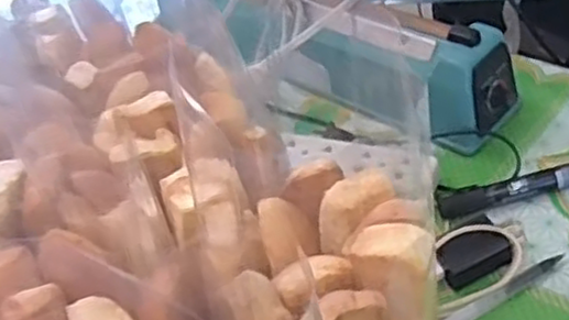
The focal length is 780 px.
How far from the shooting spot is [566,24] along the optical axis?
909mm

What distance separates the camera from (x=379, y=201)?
0.392 metres

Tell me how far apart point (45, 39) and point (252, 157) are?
0.213 meters

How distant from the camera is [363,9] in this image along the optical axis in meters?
0.666

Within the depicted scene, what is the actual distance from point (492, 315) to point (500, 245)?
0.046 metres

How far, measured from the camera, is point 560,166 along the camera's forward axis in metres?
0.563

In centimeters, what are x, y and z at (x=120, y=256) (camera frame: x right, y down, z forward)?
(-8.4, 5.0, 42.4)

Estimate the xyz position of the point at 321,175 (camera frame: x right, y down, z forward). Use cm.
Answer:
(2.2, 0.8, 43.7)

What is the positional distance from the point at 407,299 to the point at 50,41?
35.4 centimetres

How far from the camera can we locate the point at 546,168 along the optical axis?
1.914 feet

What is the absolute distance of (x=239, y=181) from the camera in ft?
1.505

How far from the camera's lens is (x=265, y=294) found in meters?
0.376

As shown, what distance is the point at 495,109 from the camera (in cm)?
60.6

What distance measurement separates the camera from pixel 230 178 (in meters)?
0.451

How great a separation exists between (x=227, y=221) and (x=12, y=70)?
24.8 cm

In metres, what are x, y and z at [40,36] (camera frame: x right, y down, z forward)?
(-0.178, -0.092, 0.594)
